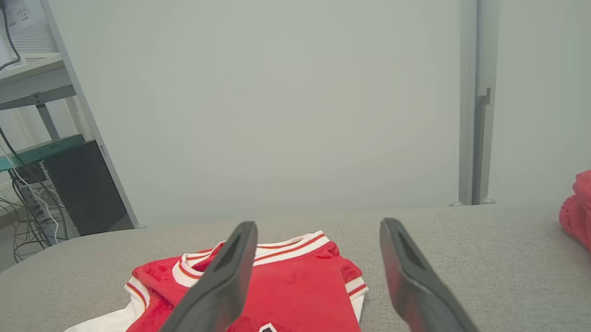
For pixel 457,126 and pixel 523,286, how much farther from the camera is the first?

42.0 cm

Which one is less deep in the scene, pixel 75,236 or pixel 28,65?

pixel 28,65

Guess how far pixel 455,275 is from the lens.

29.3 cm

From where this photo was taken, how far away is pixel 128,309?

33.0 cm

